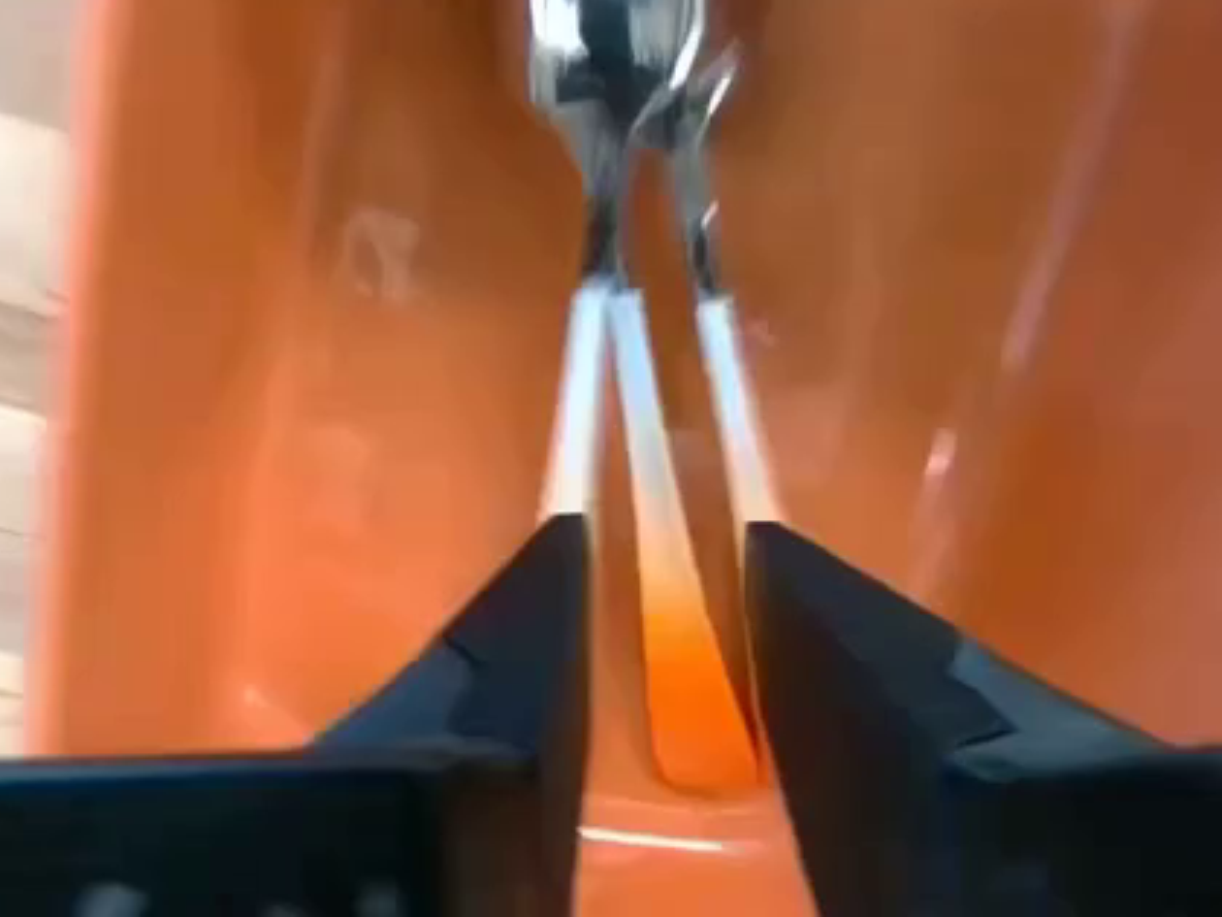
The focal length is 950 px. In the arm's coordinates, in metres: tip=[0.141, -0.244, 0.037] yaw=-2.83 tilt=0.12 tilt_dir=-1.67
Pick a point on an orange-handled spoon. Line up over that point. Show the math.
Orange-handled spoon: pixel (612, 45)
Spot straight below the gripper: (655, 447)
Error right in the picture ≈ -0.008 m
Error up in the picture ≈ 0.058 m
Picture right, in the arm's axes = (cos(yaw), sin(yaw)) = (cos(-2.83), sin(-2.83)) = (-0.952, -0.307)
Picture up, in the arm's axes = (-sin(yaw), cos(yaw)) = (0.307, -0.952)
Move = error right × picture right + error up × picture up = -0.008 × (-0.952, -0.307) + 0.058 × (0.307, -0.952) = (0.025, -0.053) m
New position = tip + move = (0.141, -0.244) + (0.025, -0.053) = (0.166, -0.297) m
Length of the move = √(0.025² + (-0.053)²) = 0.059 m
Lined up already (within 0.02 m)? 0.059 ≥ 0.02, so no
